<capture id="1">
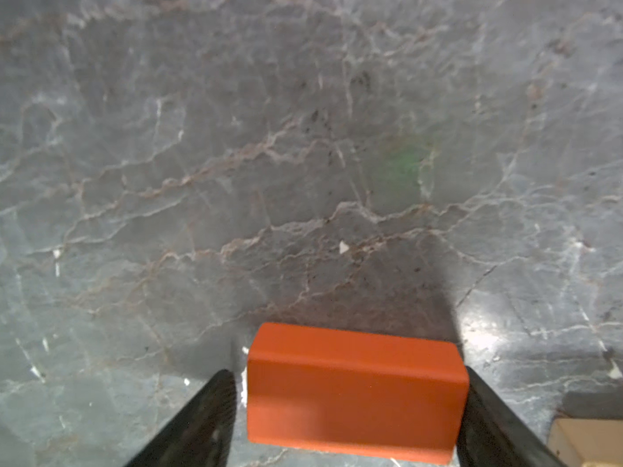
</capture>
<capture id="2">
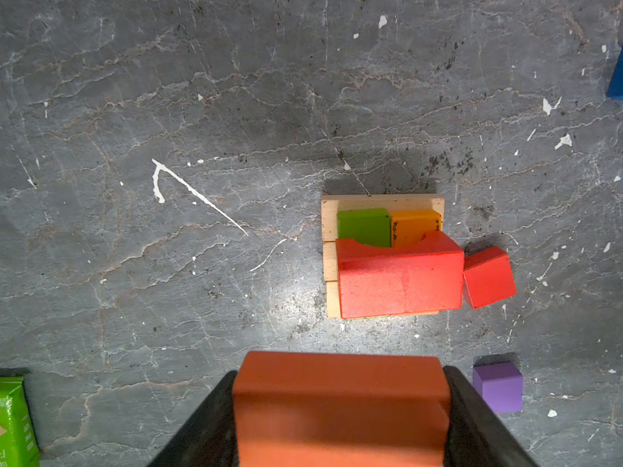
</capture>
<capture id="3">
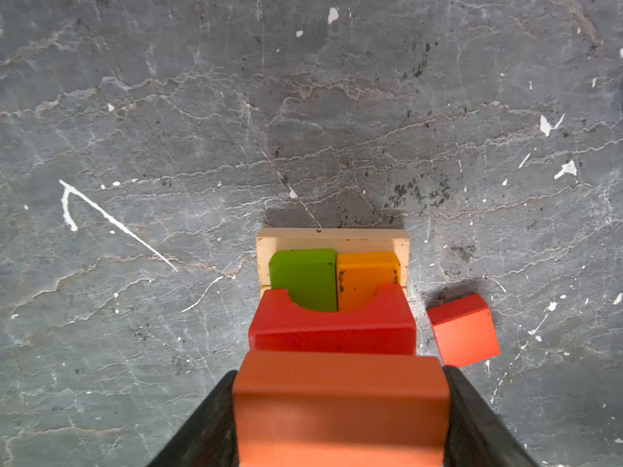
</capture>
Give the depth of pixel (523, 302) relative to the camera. Approximately 0.158m.
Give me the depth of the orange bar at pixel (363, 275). It's about 0.131m away.
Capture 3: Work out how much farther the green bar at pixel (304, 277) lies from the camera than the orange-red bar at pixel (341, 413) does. The green bar at pixel (304, 277) is farther by 0.050m.
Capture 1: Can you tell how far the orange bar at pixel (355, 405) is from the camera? Maybe 0.082m.
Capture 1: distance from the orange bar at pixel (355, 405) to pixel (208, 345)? They're about 0.051m apart.
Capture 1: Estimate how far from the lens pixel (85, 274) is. Roughly 0.101m.
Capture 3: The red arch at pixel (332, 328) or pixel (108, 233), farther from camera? Pixel (108, 233) is deeper.
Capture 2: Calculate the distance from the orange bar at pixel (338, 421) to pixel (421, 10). It's about 0.188m.
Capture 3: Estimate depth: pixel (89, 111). It's about 0.152m away.
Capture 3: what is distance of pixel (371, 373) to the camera The depth is 0.086m.
